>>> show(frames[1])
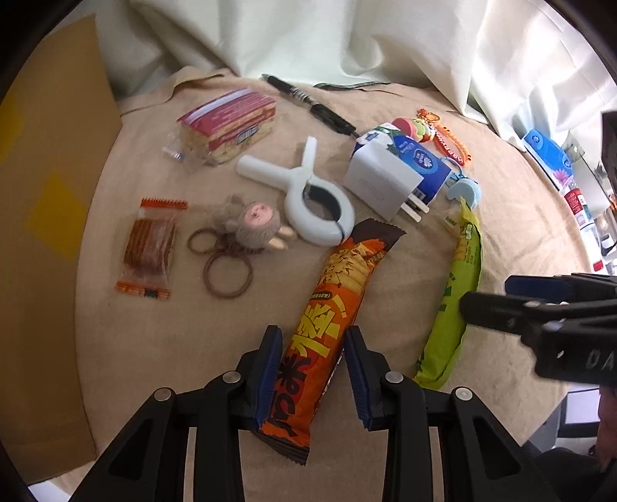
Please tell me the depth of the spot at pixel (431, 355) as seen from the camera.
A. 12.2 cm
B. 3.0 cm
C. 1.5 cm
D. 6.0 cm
A.

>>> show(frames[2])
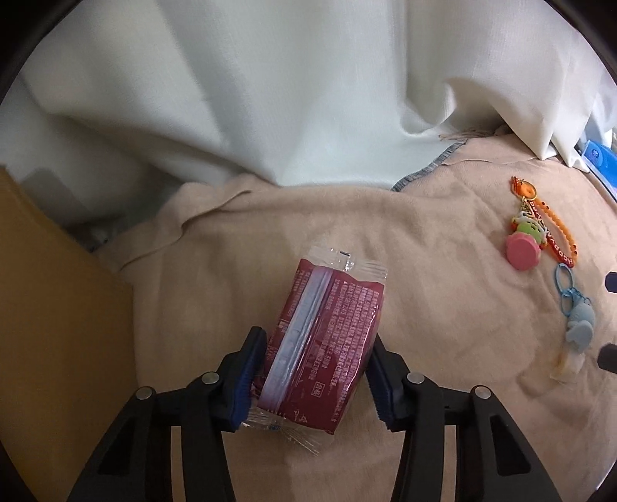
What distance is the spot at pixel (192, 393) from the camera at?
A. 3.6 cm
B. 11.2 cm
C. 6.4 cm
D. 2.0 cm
C.

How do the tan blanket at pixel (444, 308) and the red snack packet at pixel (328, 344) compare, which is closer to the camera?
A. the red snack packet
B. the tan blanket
A.

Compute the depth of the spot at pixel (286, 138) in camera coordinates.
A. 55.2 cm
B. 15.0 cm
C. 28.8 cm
B.

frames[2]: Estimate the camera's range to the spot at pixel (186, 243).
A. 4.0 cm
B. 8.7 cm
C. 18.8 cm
C.

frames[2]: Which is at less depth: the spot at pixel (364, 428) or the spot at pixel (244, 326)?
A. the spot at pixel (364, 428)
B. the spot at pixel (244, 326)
A.

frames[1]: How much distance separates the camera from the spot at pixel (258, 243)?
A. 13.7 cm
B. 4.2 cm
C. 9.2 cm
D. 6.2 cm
A.

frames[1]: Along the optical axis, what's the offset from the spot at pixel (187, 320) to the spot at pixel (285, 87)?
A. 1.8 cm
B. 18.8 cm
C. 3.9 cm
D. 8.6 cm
D.

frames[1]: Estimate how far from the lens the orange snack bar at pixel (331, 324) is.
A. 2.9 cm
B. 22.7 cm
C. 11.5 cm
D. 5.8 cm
C.

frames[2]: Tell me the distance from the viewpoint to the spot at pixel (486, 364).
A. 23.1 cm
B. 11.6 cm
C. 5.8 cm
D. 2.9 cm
B.

